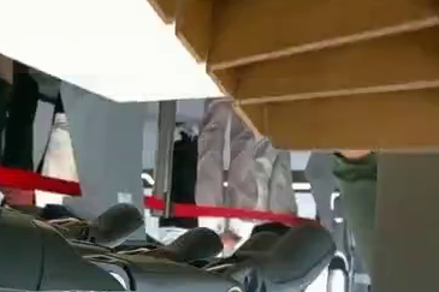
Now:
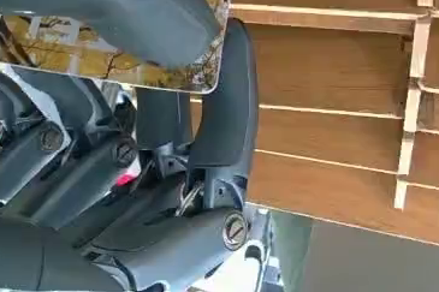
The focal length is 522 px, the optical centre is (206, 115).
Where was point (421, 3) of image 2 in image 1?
out of view
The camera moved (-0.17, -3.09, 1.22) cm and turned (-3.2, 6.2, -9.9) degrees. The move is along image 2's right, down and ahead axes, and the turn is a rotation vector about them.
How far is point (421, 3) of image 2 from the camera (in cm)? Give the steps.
Same point in image 1: out of view, so can't triangulate
Depth by eye ~ 13.1 cm
